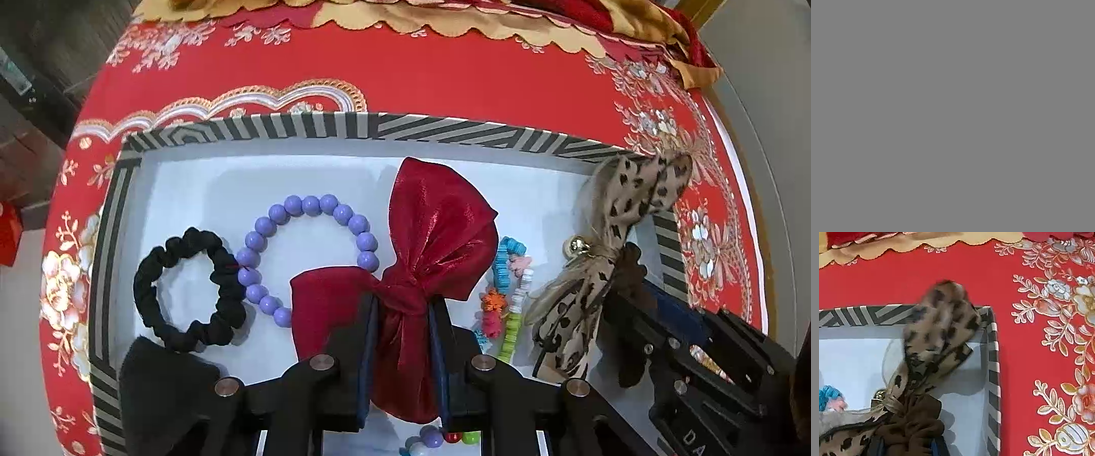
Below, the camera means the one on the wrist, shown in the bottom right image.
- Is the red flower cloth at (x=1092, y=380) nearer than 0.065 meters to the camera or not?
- nope
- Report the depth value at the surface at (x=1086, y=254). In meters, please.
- 0.240 meters, roughly.
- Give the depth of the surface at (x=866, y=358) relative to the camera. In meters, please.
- 0.167 meters from the camera.
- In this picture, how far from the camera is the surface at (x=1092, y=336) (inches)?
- Approximately 6.9 inches.
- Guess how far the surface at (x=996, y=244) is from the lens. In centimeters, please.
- Roughly 24.8 centimeters.
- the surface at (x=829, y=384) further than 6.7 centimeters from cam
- yep
